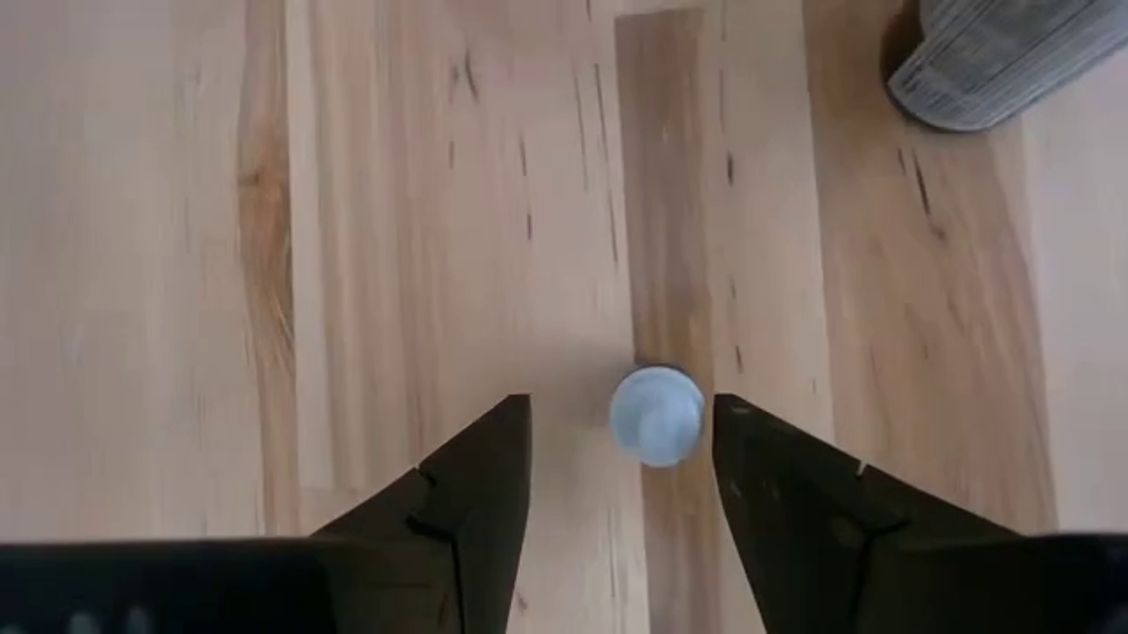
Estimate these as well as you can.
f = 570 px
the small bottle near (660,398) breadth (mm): 18
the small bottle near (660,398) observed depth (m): 0.11
